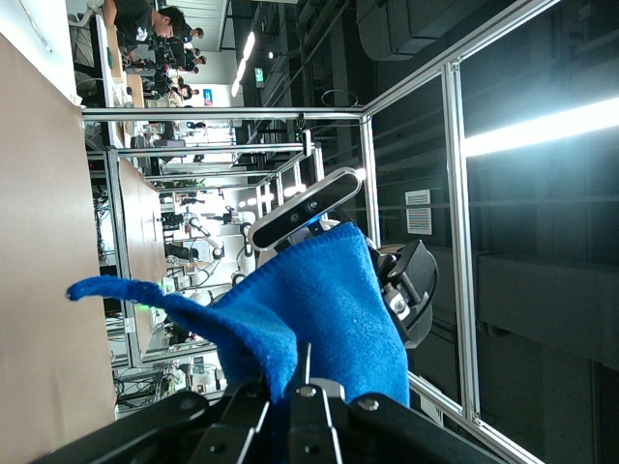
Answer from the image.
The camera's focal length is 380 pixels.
1. Now find how far the towel located at column 329, row 309 is from the spot at pixel column 399, row 279. Roughly is fine. Say it as you would aloud.
Fourteen centimetres.
2. What's the 3D distance the spot at pixel column 317, row 261 to the spot at pixel column 282, row 265? Roughly is fine. Say it as you would aloud.
Two centimetres.
3. How far apart are the spot at pixel column 94, row 449 and the spot at pixel column 225, row 305 in real space, point to point? Roughly is fine. Say it as you would aloud.
Eight centimetres.
4. Quick one: depth of the towel located at column 329, row 309? Roughly is fine. Say it as you would aloud.
Eighteen centimetres.
5. The spot at pixel column 335, row 373 vs the spot at pixel column 399, row 279, which is nearer the lens?
The spot at pixel column 335, row 373.
